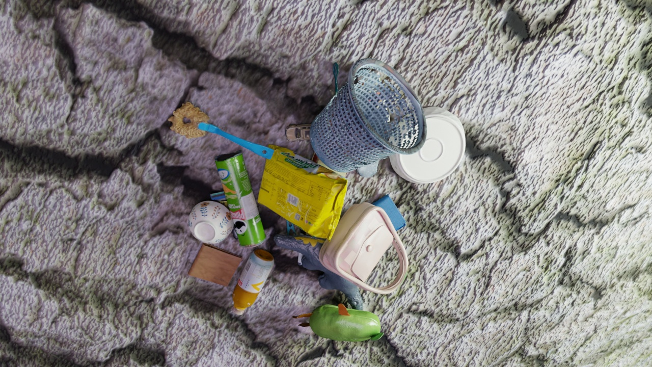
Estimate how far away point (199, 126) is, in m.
1.064
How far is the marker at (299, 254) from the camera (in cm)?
125.5
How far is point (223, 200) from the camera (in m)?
1.184
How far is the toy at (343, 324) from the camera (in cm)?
128.4
